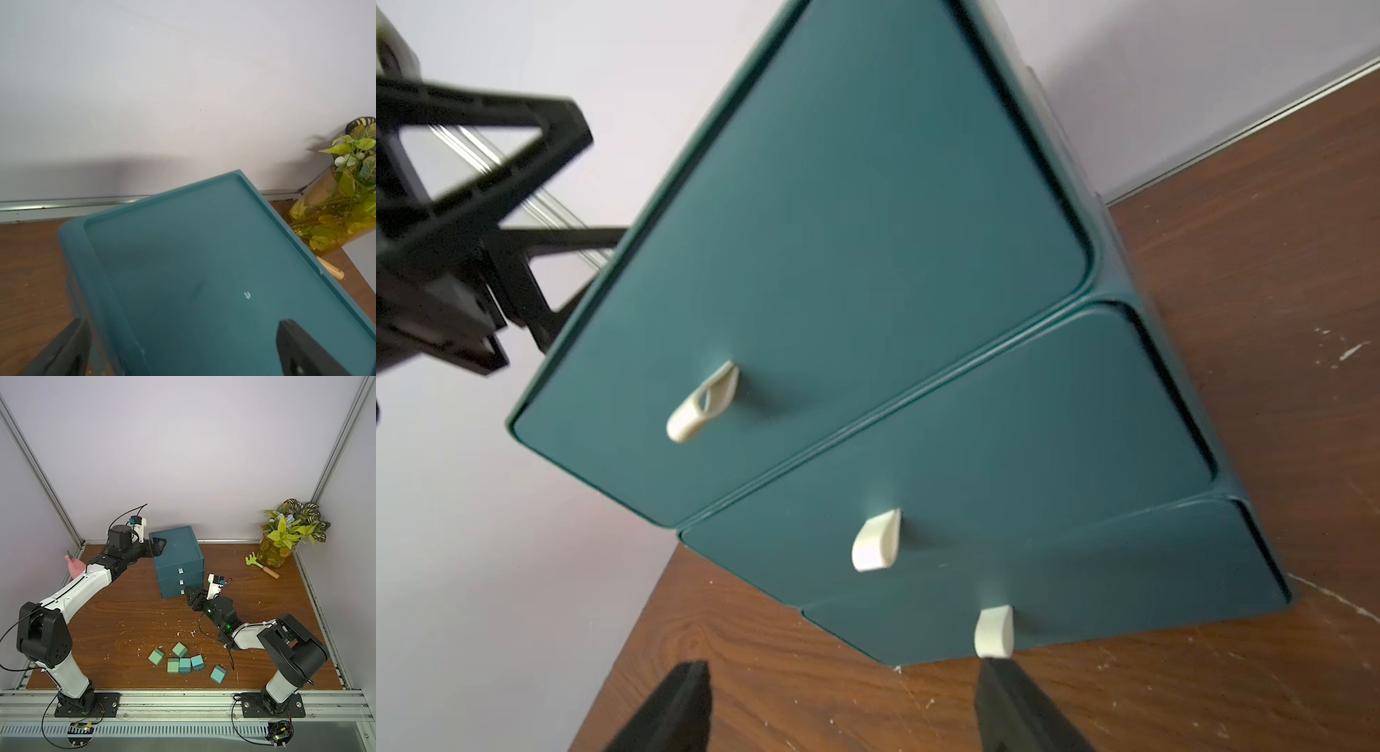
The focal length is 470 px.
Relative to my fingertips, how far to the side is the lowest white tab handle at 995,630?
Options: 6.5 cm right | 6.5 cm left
6.5 cm right

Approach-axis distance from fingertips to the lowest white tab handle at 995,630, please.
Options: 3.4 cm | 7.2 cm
7.2 cm

